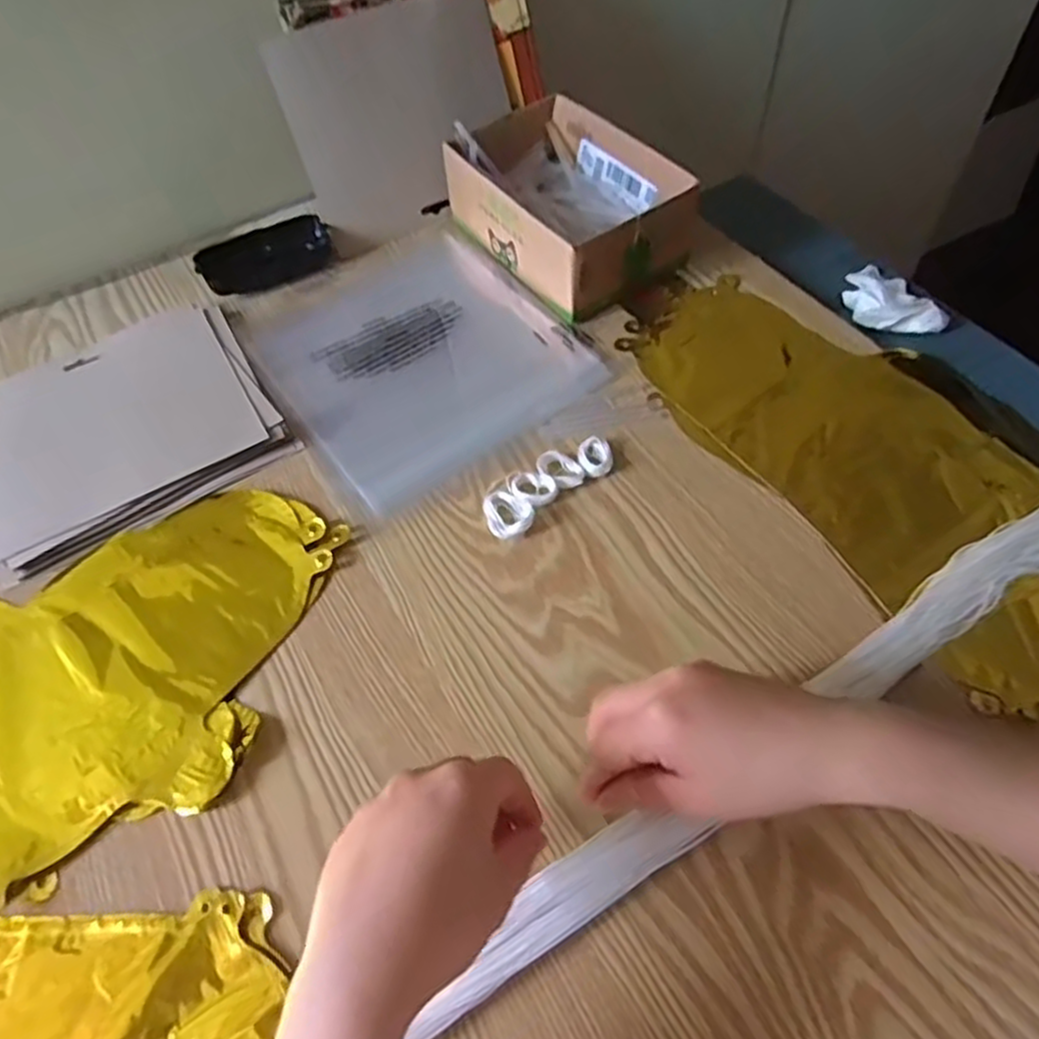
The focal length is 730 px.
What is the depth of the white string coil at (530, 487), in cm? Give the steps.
Opposite edges: (509, 489), (559, 489)
Actual size ~ 3.3 cm
Size in the image = 559 - 509 = 50 px
Distance = focal length * actual size / size in the image = 730 * 3.3 / 50 = 48.2 cm
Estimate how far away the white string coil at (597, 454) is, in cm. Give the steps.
Opposite edges: (595, 435), (595, 479)
Actual size ~ 2.9 cm
Size in the image = 479 - 435 = 44 px
Distance = focal length * actual size / size in the image = 730 * 2.9 / 44 = 48.1 cm
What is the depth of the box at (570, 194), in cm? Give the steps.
Opposite edges: (479, 128), (662, 273)
Actual size ~ 19.0 cm
Size in the image = sqrt((662 - 479)**2 + (273 - 128)**2) = 233 px
Distance = focal length * actual size / size in the image = 730 * 19.0 / 233 = 59.5 cm
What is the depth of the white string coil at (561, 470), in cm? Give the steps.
Opposite edges: (543, 453), (579, 486)
Actual size ~ 3.3 cm
Size in the image = sqrt((579 - 543)**2 + (486 - 453)**2) = 49 px
Distance = focal length * actual size / size in the image = 730 * 3.3 / 49 = 49.2 cm
